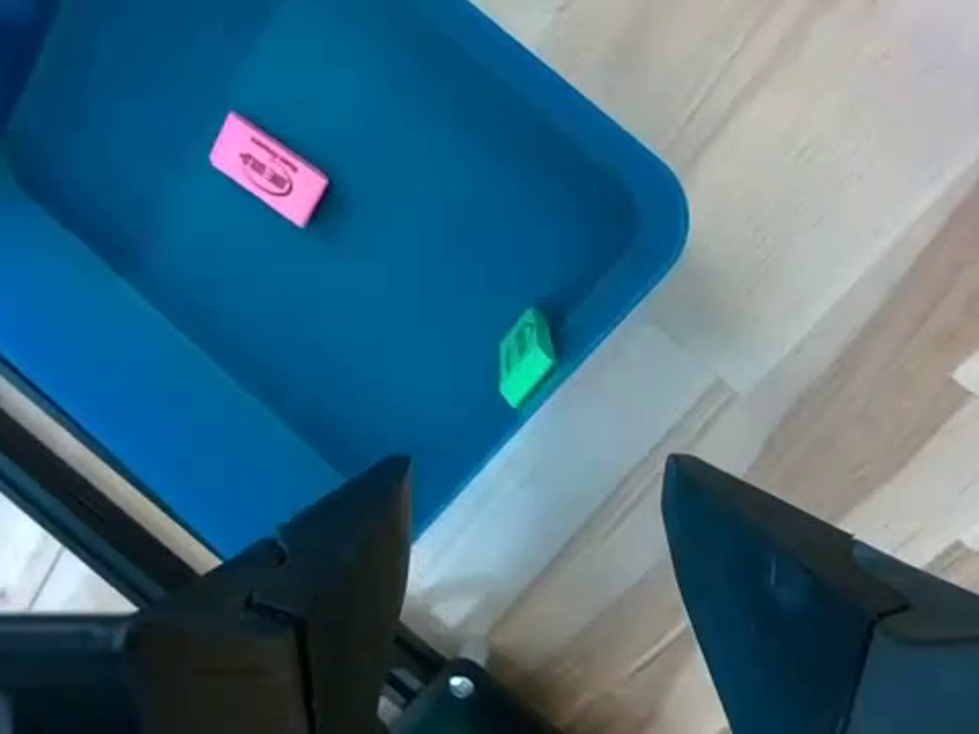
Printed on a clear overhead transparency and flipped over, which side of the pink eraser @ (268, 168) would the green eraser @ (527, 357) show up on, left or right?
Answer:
Left.
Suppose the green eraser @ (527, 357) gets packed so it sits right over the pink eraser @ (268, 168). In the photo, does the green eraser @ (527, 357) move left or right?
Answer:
Left.
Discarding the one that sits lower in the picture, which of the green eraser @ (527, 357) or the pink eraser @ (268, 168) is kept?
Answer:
The pink eraser.
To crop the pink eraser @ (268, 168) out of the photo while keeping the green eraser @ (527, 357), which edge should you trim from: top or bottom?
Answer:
Top.
